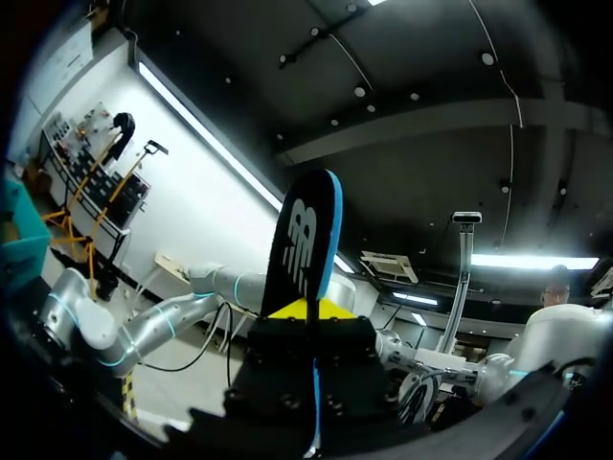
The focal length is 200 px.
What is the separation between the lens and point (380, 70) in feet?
4.923

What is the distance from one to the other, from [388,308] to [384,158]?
5346 mm

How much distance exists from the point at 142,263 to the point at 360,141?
3366mm

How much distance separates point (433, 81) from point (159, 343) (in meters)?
2.520

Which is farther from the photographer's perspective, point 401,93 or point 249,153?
point 249,153

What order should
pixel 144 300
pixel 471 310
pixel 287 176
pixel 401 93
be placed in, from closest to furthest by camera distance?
pixel 401 93 → pixel 144 300 → pixel 287 176 → pixel 471 310

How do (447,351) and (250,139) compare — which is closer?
(447,351)

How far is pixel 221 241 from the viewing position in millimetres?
2973

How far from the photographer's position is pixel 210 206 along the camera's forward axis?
2.820 metres

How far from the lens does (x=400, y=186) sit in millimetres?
2757

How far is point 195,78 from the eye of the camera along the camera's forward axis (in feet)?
6.759

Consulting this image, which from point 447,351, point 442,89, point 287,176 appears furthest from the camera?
point 287,176

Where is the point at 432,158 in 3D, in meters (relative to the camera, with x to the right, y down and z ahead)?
(1.526, -0.846, 2.098)

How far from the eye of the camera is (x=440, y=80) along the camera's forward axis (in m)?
1.267

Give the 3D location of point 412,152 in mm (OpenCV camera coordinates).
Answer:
(1281, -923, 2197)

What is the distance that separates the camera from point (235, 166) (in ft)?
9.307

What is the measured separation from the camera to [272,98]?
2406 millimetres

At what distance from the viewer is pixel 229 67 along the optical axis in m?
2.102

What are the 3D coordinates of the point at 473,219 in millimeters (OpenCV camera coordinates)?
(442, -17, 416)

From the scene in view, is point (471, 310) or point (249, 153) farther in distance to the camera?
point (471, 310)

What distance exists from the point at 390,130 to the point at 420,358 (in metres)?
1.986

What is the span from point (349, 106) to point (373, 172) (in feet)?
3.503

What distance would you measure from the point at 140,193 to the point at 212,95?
1.748 metres
